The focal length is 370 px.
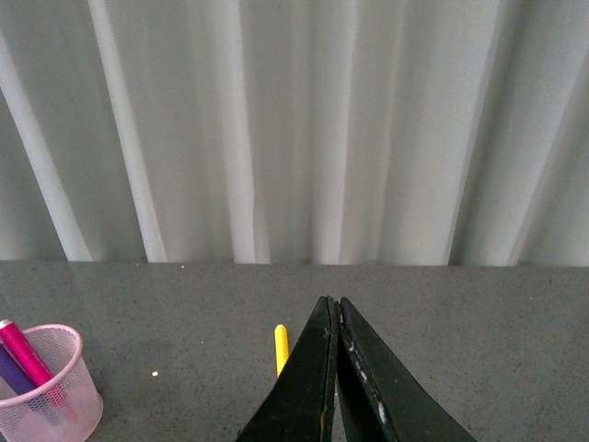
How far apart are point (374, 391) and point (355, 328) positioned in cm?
1.9

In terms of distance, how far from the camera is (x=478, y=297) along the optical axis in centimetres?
54.9

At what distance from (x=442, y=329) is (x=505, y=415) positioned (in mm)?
128

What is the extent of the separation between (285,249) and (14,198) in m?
0.468

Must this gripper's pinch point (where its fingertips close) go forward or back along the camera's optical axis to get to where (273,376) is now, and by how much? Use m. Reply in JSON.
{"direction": "forward", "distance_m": 0.325}

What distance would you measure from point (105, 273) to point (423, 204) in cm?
53.5

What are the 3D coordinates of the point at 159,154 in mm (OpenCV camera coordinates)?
(-202, -106, 546)

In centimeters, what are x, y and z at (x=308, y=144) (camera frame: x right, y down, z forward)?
(2.1, -12.3, 55.6)

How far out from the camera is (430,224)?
58.9cm

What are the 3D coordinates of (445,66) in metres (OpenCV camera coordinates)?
(0.197, -0.207, 0.474)

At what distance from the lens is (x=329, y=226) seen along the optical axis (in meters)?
0.599

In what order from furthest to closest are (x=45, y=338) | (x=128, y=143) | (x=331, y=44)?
1. (x=128, y=143)
2. (x=331, y=44)
3. (x=45, y=338)

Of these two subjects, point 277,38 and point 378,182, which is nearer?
point 277,38

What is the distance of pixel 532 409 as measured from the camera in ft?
1.267

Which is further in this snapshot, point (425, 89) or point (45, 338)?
point (425, 89)

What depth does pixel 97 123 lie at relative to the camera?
22.22 inches

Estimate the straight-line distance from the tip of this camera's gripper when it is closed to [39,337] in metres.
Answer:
0.382

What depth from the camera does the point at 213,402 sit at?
395mm

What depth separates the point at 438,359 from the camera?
44.4 cm

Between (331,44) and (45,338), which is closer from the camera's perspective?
(45,338)

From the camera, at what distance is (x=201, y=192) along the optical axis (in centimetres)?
61.5

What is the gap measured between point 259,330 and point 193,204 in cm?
24.8

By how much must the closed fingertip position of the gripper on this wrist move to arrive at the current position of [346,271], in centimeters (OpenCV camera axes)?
(7.9, 5.4, 51.8)

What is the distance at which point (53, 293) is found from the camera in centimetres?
56.8

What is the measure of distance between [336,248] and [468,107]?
28.5 cm

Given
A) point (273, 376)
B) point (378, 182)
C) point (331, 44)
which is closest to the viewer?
point (273, 376)

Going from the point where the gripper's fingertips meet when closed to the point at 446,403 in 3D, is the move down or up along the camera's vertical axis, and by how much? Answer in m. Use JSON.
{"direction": "down", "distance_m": 0.170}
